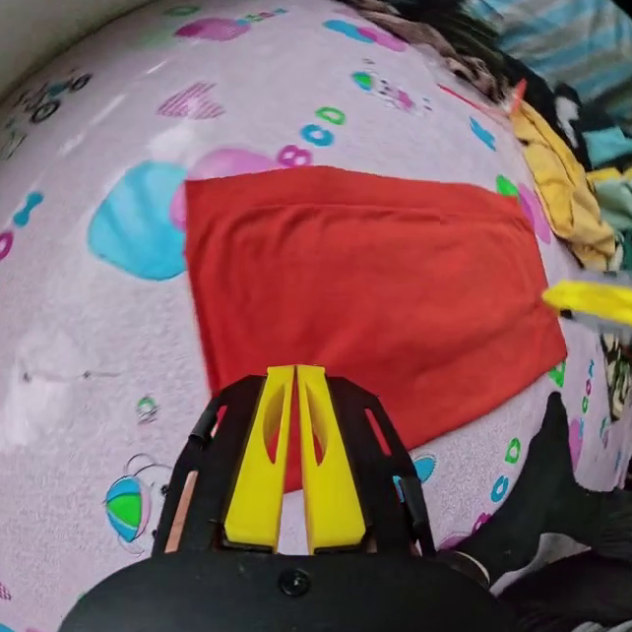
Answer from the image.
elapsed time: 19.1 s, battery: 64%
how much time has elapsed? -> 19.1 seconds have elapsed.
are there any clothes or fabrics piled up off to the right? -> yes, there's a heap of mixed fabrics along the right side.
Tell which is farther away: the spot at (287, 348) or the spot at (403, 542). -> the spot at (287, 348)
Measure the straight-line distance from the spot at (435, 184) to the glossy printed mat @ (55, 366). I need it in centimeters. -> 48.1 cm
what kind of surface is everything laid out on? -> it's a pale pinkish sheet or mat printed with colourful letters and cartoon pictures.
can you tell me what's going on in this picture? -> a black gripper with yellow fingertips is held over a red piece of cloth spread on a pale printed sheet, with another yellow tip and a pile of fabrics off to the right.
